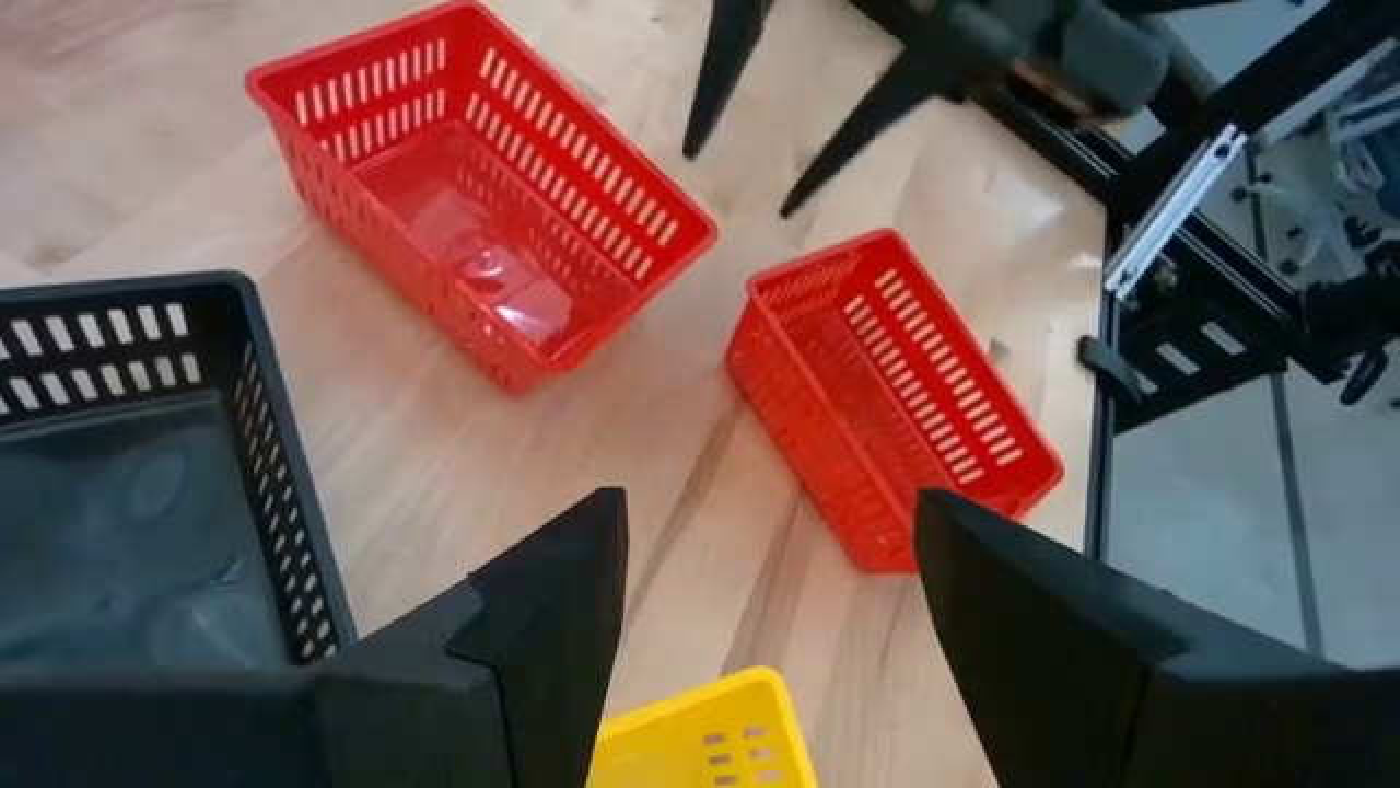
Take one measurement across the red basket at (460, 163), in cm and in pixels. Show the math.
Actual span ≈ 11.4 cm
Opposite edges: (376, 268), (558, 75)
Span in the image = sqrt((558 - 376)^2 + (268 - 75)^2) = 265 px
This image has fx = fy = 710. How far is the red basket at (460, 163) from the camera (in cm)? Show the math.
Depth = focal length * actual span / span in the image = 710 * 11.4 / 265 = 30.5 cm
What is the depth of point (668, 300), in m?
0.35
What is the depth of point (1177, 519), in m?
1.94
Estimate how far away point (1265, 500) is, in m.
2.17
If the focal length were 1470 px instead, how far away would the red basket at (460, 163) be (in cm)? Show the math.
Depth = focal length * actual span / span in the image = 1470 * 11.4 / 265 = 63.2 cm
